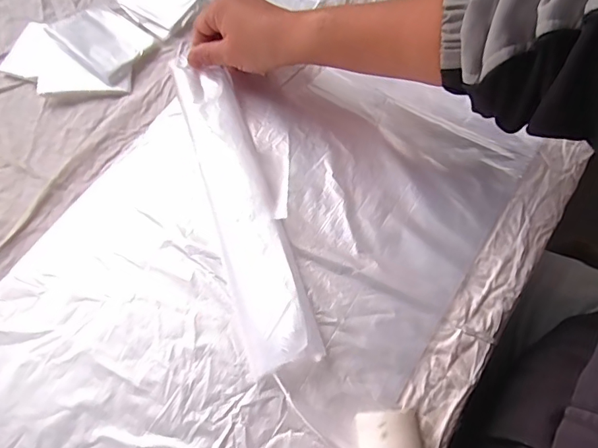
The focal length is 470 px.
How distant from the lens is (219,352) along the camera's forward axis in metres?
0.34

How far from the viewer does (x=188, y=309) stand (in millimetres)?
356

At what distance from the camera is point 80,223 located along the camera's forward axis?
388 millimetres

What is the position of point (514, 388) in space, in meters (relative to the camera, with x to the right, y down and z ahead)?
(0.161, 0.123, 0.350)

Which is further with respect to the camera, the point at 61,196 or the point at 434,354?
the point at 61,196

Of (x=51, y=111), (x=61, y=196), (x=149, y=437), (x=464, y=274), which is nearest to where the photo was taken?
(x=149, y=437)

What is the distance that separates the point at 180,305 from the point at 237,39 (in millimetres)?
220

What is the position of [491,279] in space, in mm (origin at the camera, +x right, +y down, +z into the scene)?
(147, 42, 358)

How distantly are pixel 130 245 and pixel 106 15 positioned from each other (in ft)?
0.82

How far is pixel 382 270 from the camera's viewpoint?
1.190 feet

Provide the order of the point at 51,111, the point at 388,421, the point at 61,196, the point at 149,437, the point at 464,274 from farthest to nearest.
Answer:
1. the point at 51,111
2. the point at 61,196
3. the point at 464,274
4. the point at 149,437
5. the point at 388,421

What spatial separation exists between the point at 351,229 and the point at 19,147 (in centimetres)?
30.7

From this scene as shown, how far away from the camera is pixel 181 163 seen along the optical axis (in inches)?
15.92

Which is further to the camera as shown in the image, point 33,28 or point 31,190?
point 33,28

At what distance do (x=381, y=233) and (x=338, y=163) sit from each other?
73 mm

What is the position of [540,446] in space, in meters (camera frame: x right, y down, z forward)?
(0.148, 0.136, 0.288)

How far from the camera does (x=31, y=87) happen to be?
0.45m

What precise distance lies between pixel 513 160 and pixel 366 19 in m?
0.17

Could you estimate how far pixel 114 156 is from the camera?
416mm

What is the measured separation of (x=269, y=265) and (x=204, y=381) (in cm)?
9.5

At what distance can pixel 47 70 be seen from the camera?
17.68 inches

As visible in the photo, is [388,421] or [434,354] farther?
[434,354]

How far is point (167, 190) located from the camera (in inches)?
15.57
